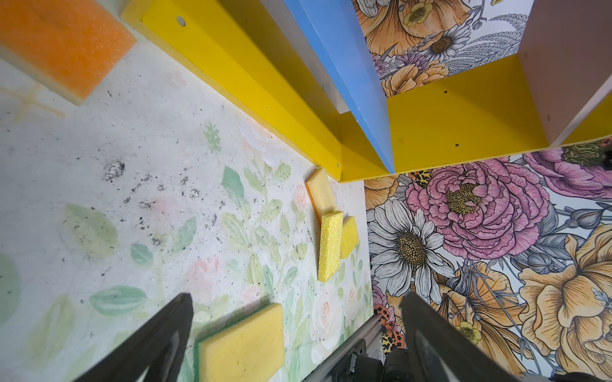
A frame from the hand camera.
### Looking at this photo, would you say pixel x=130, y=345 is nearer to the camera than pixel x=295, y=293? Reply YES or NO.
YES

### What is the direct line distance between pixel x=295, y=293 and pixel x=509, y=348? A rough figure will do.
Around 667 millimetres

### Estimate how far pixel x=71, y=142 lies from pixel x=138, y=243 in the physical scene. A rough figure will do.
Around 84 millimetres

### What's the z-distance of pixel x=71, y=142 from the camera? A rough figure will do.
Around 155 millimetres

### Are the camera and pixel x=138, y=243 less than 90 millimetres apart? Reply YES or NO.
NO

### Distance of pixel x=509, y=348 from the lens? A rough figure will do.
Around 582 millimetres

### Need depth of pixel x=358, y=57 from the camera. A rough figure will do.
Around 345 millimetres

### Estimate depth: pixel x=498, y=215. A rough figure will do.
Around 653 millimetres

